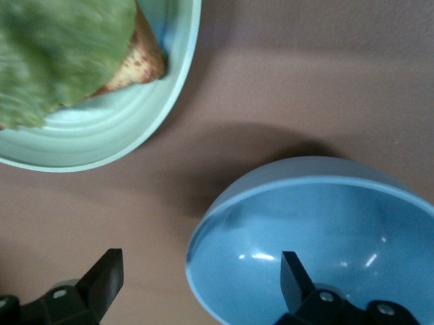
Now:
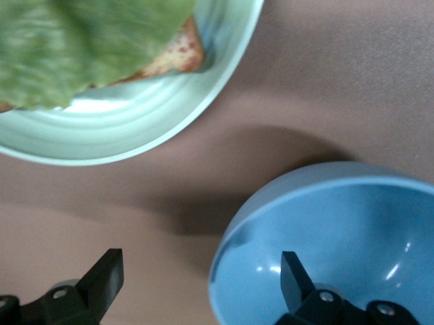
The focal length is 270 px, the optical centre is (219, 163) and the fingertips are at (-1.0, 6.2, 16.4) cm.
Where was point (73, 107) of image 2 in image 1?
[62, 119]
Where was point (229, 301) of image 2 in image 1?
[211, 285]
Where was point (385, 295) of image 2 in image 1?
[364, 283]
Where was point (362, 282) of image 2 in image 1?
[345, 271]
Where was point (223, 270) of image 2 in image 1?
[201, 255]
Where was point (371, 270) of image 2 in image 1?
[352, 259]
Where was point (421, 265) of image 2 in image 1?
[396, 254]
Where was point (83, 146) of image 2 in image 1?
[75, 153]
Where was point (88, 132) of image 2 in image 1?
[78, 140]
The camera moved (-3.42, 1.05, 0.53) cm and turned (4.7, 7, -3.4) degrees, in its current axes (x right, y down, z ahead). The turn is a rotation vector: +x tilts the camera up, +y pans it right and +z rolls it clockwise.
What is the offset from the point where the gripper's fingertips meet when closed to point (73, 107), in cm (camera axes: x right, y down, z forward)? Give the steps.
Match in image 1: (62, 119)
Lens distortion: small
Corrected for the turn = (62, 119) rotated by (-4.7, -7, 3.4) degrees = (19, 128)
Disparity in x = 19 − 73 = -54 px
Pixels from centre = 19 − 219 = -200 px
Depth = (focal length × move right − pixels from centre × move ahead) / disparity = (270 × (-3.42) − (-200) × 0.53) / (-54) = (-923.4 − (-106)) / (-54) = -817.4 / (-54) = 15.1 cm
Right of the camera = (x − centre x) × depth / focal length = (73 − 219) × 15.1 / 270 = -8.2 cm
Down from the camera = (y − centre y) × depth / focal length = (107 − 163) × 15.1 / 270 = -3.1 cm
Offset = (right, down, depth) − fingertips = (-8.2, -3.1, 15.1) − (-1.0, 6.2, 16.4) = (-7.2, -9.3, -1.3) cm
If I closed now, would that point be between the fingertips? no
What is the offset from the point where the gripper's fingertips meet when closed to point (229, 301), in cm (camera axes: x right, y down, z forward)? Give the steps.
Match in image 1: (211, 285)
Lens distortion: small
Corrected for the turn = (211, 285) rotated by (-4.7, -7, 3.4) degrees = (168, 313)
Disparity in x = 168 − 229 = -61 px
Pixels from centre = 168 − 219 = -51 px
Depth = (focal length × move right − pixels from centre × move ahead) / disparity = (270 × (-3.42) − (-51) × 0.53) / (-61) = (-923.4 − (-27.03)) / (-61) = -896.37 / (-61) = 14.7 cm
Right of the camera = (x − centre x) × depth / focal length = (229 − 219) × 14.7 / 270 = 0.5 cm
Down from the camera = (y − centre y) × depth / focal length = (301 − 163) × 14.7 / 270 = 7.5 cm
Offset = (right, down, depth) − fingertips = (0.5, 7.5, 14.7) − (-1.0, 6.2, 16.4) = (1.5, 1.3, -1.7) cm
If I closed now, would that point be between the fingertips? maybe
